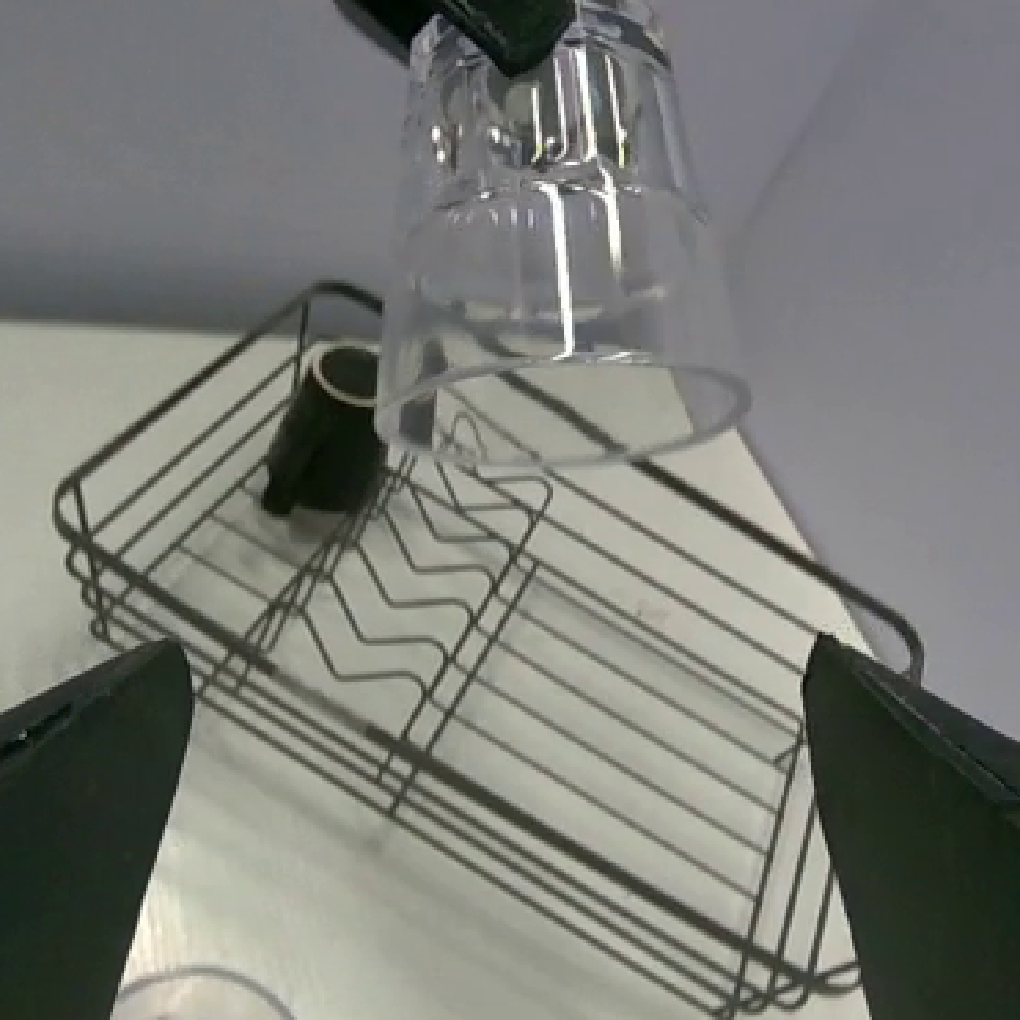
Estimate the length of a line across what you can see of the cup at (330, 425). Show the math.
True span ~ 9.4 cm
Edges: (319, 509), (341, 346)
Span in pixels = sqrt((341 - 319)**2 + (509 - 346)**2) = 164 px
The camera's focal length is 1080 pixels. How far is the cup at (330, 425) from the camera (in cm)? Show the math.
Depth = focal length * true span / span in pixels = 1080 * 9.4 / 164 = 61.9 cm
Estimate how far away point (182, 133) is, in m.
0.654
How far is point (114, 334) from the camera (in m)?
0.691
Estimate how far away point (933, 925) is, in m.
0.102
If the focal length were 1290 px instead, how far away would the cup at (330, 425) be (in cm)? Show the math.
Depth = focal length * true span / span in pixels = 1290 * 9.4 / 164 = 73.9 cm
